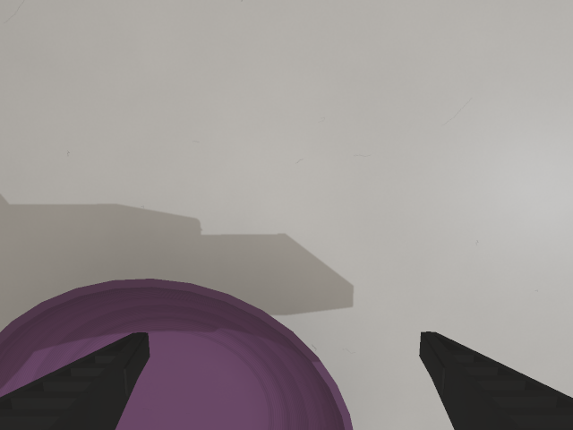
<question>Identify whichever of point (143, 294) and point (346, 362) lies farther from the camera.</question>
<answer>point (346, 362)</answer>
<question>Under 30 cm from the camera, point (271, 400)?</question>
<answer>yes</answer>
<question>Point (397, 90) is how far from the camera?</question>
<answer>17 cm</answer>
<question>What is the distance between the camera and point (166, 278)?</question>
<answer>19 cm</answer>
